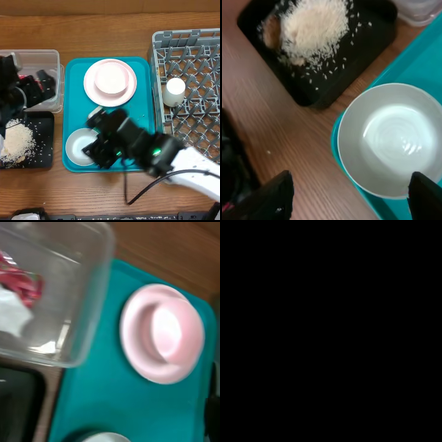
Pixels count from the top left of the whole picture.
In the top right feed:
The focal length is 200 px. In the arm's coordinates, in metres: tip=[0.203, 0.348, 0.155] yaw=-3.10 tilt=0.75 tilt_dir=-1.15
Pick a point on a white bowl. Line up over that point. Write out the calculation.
White bowl: at (395, 140)
Where the gripper would land: (394, 169)
Gap right in the picture ≈ 0.002 m
Gap up in the picture ≈ 0.035 m
Picture right, in the arm's axes = (cos(yaw), sin(yaw)) = (cos(-3.10), sin(-3.10)) = (-0.999, -0.042)
Picture up, in the arm's axes = (-sin(yaw), cos(yaw)) = (0.042, -0.999)
Move = gap right · picture right + gap up · picture up = 0.002 · (-0.999, -0.042) + 0.035 · (0.042, -0.999) = (-0.001, -0.035) m
Target = tip + move = (0.203, 0.348) + (-0.001, -0.035) = (0.202, 0.313) m
Distance to move = √((-0.001)² + (-0.035)²) = 0.035 m
Lined up before the move (within 0.02 m)? 0.035 ≥ 0.02, so no
